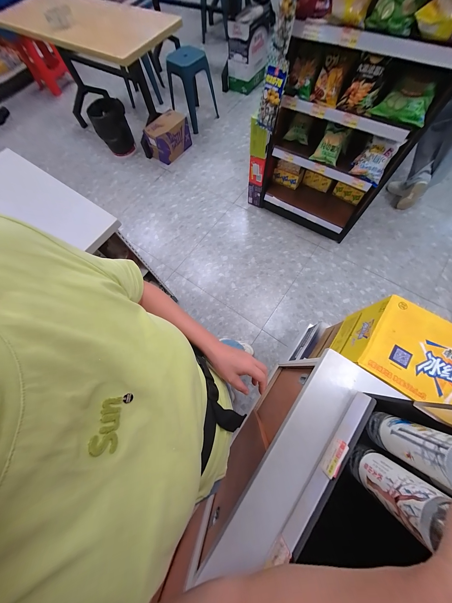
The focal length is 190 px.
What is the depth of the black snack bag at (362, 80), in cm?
87.2
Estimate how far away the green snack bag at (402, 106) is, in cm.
84.5
